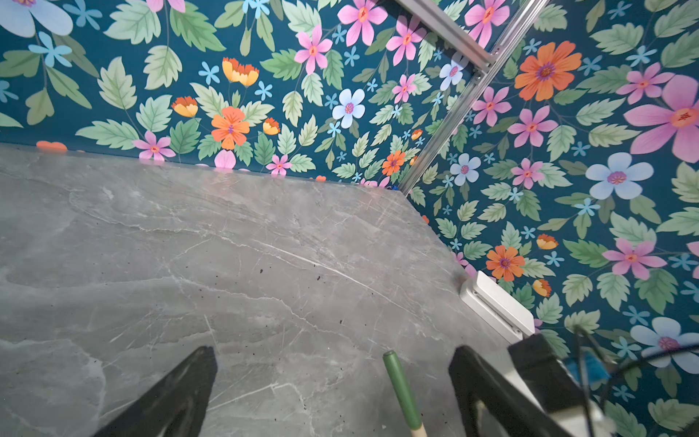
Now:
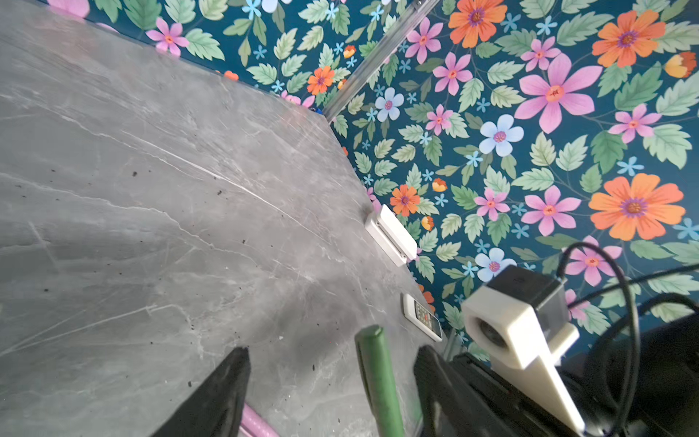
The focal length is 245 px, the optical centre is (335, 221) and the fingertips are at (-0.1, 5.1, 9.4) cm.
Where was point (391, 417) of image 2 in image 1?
out of view
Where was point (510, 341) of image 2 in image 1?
out of view
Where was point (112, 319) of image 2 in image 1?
[249, 394]
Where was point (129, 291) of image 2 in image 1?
[259, 370]
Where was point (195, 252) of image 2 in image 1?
[303, 333]
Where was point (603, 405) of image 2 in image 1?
out of view
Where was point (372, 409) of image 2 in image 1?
out of view
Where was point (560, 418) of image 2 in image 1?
out of view
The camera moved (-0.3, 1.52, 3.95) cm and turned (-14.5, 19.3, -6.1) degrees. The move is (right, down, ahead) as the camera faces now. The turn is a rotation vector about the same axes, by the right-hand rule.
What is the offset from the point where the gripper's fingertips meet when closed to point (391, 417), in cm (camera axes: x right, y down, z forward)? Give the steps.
Same point in image 1: out of view, so can't triangulate
Estimated depth ~ 11.5 cm
Right of the camera ~ 2.6 cm
Down from the camera ~ 8.7 cm
From the fingertips = (right, down, depth) - fingertips = (2.6, 8.7, 11.5) - (-0.1, 5.1, 9.4) = (2.7, 3.6, 2.1) cm
Between the fingers? no
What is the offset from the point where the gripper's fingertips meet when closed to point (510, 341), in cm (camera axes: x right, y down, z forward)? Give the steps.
Same point in image 1: out of view, so can't triangulate
Estimated depth ~ 12.7 cm
Right of the camera ~ 9.1 cm
Down from the camera ~ 5.8 cm
From the fingertips = (right, down, depth) - fingertips = (9.1, 5.8, 12.7) - (-0.1, 5.1, 9.4) = (9.2, 0.7, 3.3) cm
Between the fingers? no
